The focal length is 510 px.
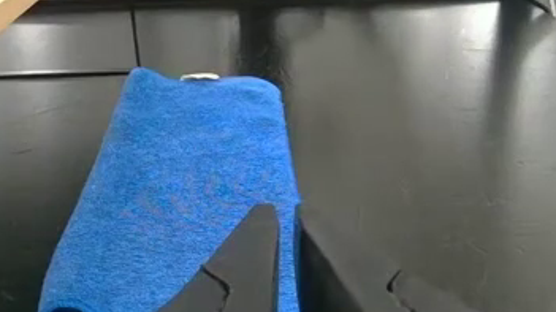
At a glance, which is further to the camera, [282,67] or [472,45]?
[472,45]

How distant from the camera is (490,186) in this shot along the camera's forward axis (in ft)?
1.149

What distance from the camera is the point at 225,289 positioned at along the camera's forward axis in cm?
6.8

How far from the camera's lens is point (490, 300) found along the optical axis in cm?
26.9

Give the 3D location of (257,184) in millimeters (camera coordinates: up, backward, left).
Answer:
(-19, -342, 14)

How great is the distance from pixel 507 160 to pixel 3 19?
33.3 cm

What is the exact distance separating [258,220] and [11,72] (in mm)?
503

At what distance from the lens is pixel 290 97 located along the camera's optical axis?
45.9 cm

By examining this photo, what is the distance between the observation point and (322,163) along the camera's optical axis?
0.372m

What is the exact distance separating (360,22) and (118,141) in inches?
13.98

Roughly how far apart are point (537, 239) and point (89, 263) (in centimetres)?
25.3

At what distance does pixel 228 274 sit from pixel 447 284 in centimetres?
23.2

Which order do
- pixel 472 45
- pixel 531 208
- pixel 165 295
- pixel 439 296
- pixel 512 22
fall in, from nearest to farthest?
pixel 439 296 → pixel 165 295 → pixel 531 208 → pixel 472 45 → pixel 512 22

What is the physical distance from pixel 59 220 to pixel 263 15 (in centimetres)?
41.3

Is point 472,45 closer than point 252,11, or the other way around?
point 472,45

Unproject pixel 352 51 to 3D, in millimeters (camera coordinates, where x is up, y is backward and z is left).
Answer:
(111, -548, -78)

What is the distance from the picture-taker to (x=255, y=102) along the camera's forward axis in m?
0.440

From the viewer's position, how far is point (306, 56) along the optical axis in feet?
1.764

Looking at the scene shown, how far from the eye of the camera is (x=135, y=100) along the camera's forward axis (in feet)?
1.430

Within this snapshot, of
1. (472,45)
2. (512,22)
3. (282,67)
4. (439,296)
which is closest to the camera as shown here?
(439,296)

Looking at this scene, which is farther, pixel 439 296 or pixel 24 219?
pixel 24 219

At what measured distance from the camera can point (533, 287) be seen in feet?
0.908

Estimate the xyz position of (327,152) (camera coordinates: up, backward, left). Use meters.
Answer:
(0.003, -0.384, -0.035)
